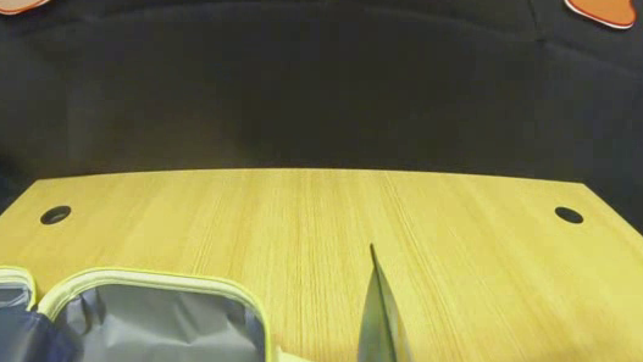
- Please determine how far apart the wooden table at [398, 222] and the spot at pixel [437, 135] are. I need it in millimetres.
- approx 212 millimetres
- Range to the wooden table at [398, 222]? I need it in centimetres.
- About 54.9 centimetres.
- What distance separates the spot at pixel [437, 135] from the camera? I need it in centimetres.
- I'd estimate 65.6 centimetres.
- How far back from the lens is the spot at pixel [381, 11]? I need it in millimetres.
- It's about 513 millimetres away.
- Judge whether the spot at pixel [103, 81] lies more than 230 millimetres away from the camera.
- Yes.
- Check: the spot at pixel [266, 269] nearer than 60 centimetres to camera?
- Yes.
